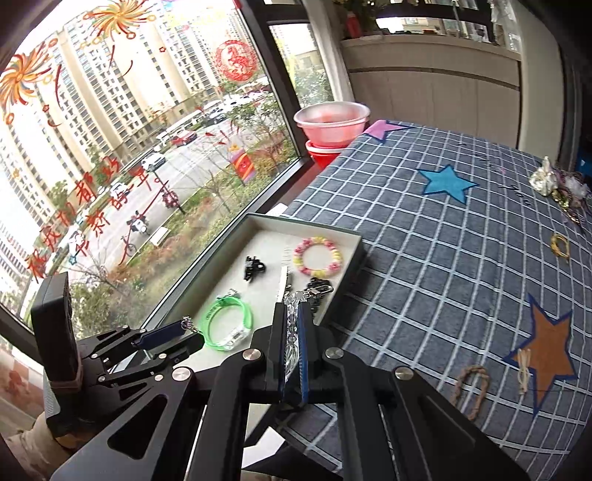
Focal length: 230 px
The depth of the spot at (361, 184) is 405 millimeters.
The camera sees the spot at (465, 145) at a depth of 396 millimeters.
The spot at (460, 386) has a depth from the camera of 152 millimeters.
